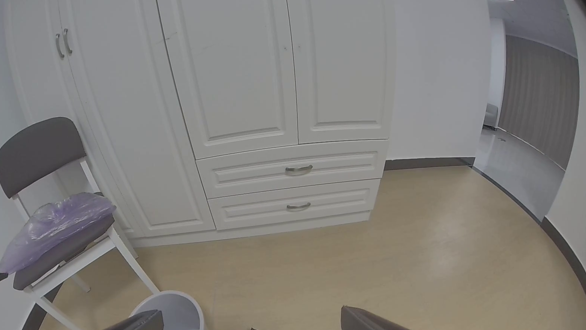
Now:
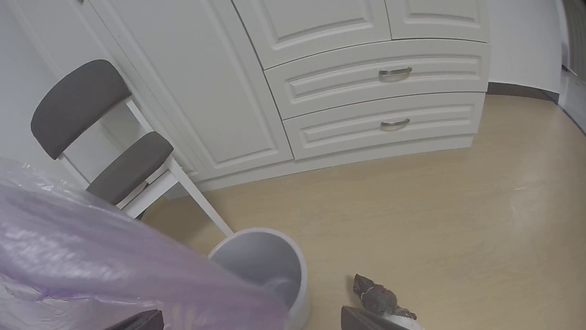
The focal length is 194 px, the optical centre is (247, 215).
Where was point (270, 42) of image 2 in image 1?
[203, 139]
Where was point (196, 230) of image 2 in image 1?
[127, 283]
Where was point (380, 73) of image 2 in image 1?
[287, 170]
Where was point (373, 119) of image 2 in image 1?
[281, 202]
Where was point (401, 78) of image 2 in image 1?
[303, 173]
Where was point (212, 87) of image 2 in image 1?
[154, 165]
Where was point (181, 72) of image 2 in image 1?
[130, 148]
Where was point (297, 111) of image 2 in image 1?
[219, 193]
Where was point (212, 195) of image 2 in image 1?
[145, 251]
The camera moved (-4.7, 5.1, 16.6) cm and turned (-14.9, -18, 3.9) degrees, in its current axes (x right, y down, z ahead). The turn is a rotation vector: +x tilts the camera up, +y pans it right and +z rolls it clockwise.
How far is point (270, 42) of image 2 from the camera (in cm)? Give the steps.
Match in image 1: (203, 139)
Lens distortion: too large to triangulate
Depth by eye: about 43.8 cm
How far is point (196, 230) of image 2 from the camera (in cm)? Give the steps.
Match in image 1: (127, 283)
Lens distortion: too large to triangulate
Depth by eye: about 87.2 cm
